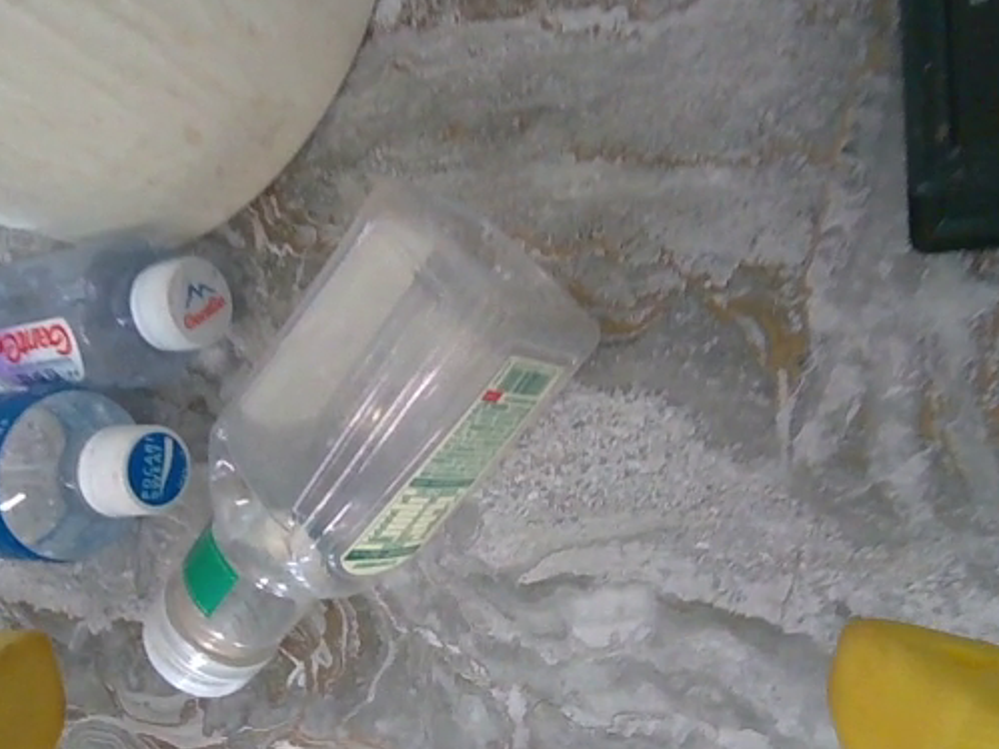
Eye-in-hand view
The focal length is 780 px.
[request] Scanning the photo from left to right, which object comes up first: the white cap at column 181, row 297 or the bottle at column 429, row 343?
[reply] The white cap.
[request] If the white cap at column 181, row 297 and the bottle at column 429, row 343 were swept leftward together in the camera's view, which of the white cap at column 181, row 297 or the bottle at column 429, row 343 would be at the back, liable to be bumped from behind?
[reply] The bottle.
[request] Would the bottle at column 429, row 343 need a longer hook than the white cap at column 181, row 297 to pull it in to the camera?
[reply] No.
